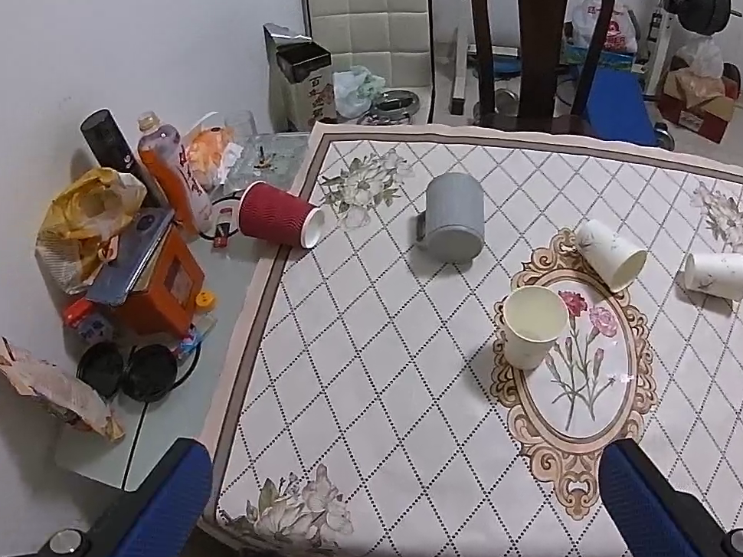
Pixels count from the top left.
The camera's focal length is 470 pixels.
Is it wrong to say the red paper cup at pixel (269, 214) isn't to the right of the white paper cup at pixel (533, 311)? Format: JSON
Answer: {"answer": "no"}
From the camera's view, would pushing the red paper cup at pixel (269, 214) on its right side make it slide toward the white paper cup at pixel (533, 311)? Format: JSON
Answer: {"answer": "no"}
